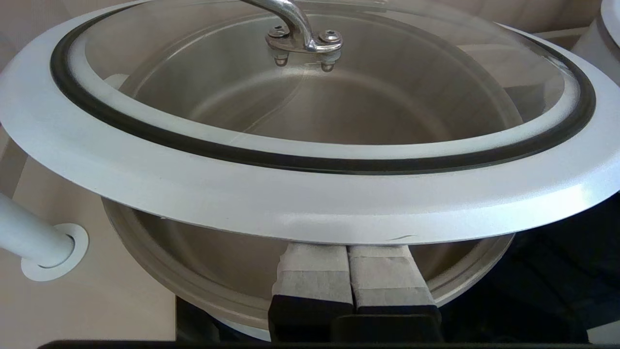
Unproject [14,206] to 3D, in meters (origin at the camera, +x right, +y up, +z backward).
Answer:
(-0.238, -0.021, -0.251)

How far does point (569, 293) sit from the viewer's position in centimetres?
31.5

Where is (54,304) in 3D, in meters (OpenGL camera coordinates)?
(-0.231, -0.112, -0.281)

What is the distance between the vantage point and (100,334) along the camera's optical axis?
266mm

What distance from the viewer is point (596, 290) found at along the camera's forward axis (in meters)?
0.316

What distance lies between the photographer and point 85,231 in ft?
1.049

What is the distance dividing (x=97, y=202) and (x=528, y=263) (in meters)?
0.471

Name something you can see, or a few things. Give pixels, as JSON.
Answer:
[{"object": "open pot", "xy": [203, 271]}]

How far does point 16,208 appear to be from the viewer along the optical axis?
9.92 inches

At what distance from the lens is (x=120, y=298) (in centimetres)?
28.6

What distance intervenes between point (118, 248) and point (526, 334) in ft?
1.328

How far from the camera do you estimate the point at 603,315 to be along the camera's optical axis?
0.306 m

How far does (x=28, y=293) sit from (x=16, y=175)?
0.150m

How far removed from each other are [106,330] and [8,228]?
0.114 m

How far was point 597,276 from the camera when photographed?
32.4 centimetres
